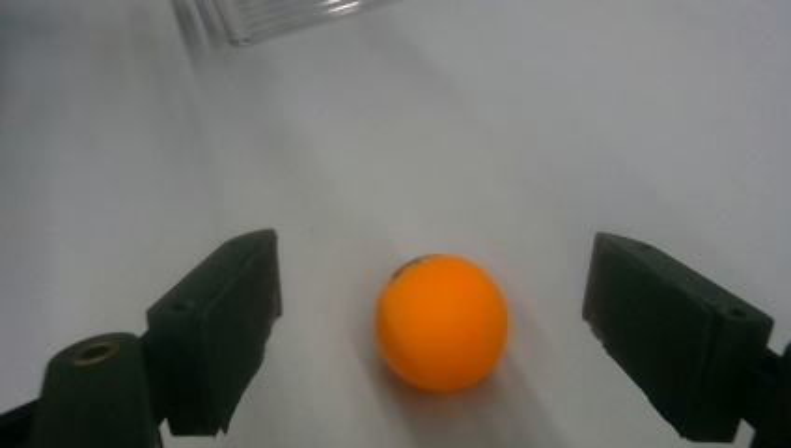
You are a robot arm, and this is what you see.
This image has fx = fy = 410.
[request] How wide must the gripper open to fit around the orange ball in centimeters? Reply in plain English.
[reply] Approximately 3.8 centimetres.
